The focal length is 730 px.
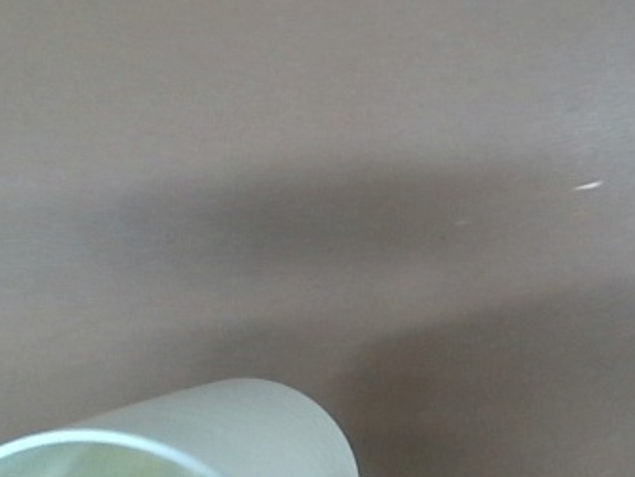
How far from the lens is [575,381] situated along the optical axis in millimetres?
212

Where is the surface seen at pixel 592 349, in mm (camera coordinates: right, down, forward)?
(82, 33, 210)

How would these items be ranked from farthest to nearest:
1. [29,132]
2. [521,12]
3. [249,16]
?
[29,132] → [249,16] → [521,12]

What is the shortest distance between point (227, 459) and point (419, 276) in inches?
4.51

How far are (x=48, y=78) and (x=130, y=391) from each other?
10.7 cm

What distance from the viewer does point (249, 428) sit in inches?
5.58

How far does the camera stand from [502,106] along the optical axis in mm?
212

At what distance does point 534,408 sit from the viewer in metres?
0.216

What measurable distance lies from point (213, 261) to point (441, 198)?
0.077 m

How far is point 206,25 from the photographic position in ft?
0.772

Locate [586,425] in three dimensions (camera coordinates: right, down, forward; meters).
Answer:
(0.082, 0.057, 0.212)

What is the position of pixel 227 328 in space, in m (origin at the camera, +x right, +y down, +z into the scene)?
(-0.029, 0.030, 0.241)

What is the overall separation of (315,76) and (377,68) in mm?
20

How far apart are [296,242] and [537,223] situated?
75 mm

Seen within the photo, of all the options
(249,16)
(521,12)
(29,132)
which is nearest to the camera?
(521,12)

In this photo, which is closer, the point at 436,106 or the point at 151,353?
the point at 436,106

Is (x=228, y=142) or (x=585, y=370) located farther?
(x=228, y=142)

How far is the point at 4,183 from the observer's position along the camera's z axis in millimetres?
259

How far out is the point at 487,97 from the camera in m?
0.213

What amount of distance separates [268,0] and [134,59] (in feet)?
0.158

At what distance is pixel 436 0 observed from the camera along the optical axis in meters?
0.215

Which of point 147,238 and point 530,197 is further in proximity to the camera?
point 147,238

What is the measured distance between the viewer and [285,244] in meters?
0.234
